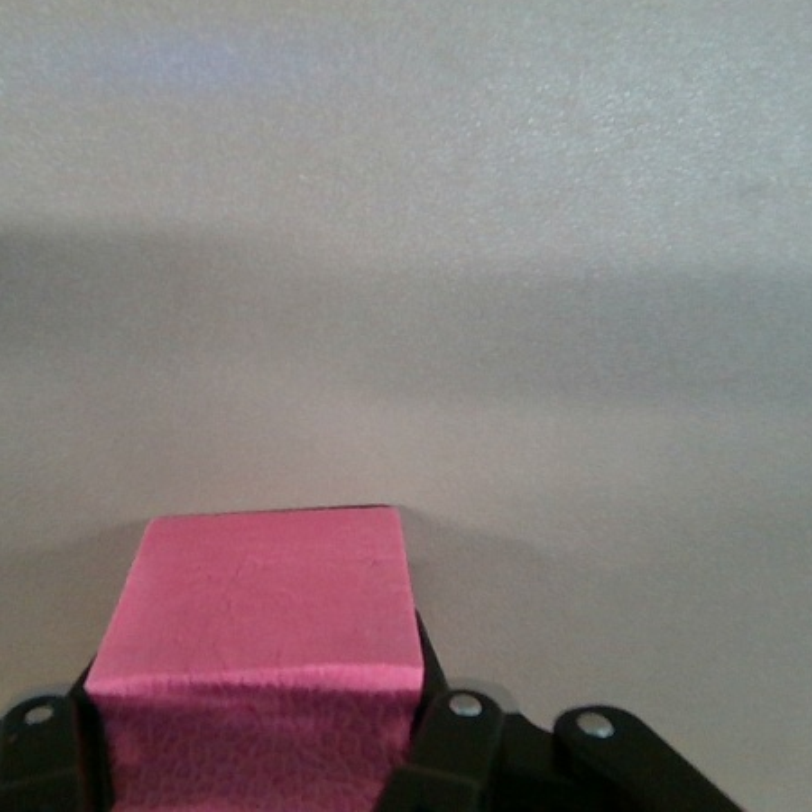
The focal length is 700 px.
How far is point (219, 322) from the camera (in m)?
0.16
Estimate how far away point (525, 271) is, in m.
0.16
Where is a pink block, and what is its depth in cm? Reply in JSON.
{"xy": [255, 681], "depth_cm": 11.1}
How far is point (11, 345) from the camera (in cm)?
15.8
